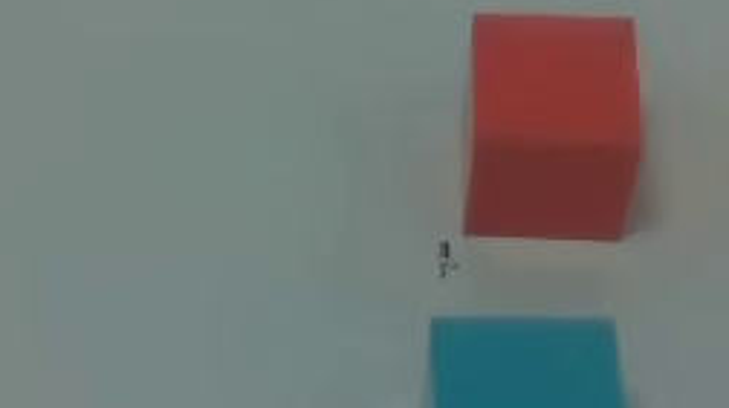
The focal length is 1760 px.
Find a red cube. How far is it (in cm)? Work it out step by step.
Location: (553, 99)
Edge pixels: (550, 239), (560, 16)
Size in the image = √((560 - 550)² + (239 - 16)²) = 223 px
True size ≈ 5.5 cm
Depth = focal length · true size / size in the image = 1760 · 5.5 / 223 = 43.4 cm
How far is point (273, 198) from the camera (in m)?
0.45
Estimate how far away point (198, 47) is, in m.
0.48
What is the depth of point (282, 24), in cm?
48.9
